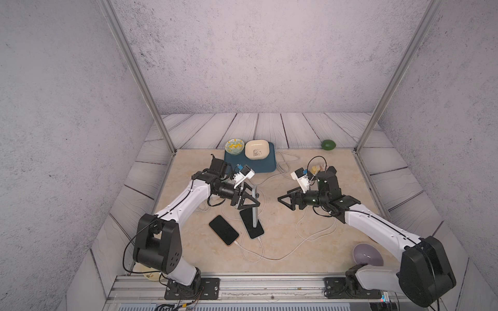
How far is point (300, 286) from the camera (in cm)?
75.9
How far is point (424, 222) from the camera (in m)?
0.798
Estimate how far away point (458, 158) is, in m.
0.653
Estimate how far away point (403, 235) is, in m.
0.463
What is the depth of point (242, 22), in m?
0.767
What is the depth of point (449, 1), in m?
0.680
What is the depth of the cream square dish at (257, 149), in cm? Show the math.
Real span ~ 13.6 cm
Edge pixels: (257, 138), (257, 160)
Span in the image = 160 - 138 = 22 px
Focal length ~ 200 px
Depth = focal length * real span / span in the image = 200 * 13.6 / 22 = 123.6 cm
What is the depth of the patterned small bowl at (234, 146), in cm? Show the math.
Real span ~ 11.9 cm
Edge pixels: (224, 146), (244, 146)
Span in the image = 244 - 224 = 20 px
Depth = focal length * real span / span in the image = 200 * 11.9 / 20 = 119.0 cm
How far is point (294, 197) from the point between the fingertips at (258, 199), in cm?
13.1
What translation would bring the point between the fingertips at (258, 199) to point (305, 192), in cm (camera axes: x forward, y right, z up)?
-0.9, 17.3, 3.0
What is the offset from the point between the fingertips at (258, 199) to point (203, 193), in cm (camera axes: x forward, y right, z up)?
-15.3, -17.0, 4.8
